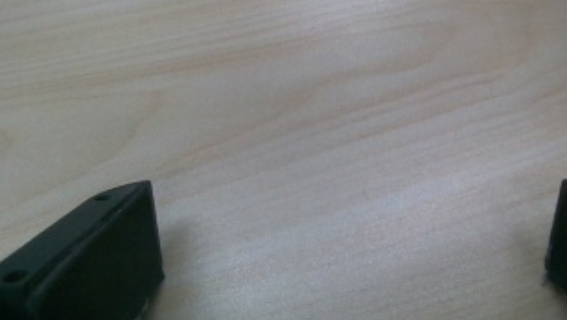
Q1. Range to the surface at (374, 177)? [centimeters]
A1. 10.9 centimeters

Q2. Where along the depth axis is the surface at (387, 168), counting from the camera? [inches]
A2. 4.3 inches

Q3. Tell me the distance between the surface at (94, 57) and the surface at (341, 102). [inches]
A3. 3.2 inches

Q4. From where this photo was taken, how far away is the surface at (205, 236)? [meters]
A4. 0.105 meters

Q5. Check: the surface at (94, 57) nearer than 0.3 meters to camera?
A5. Yes

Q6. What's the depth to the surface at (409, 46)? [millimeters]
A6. 130 millimeters

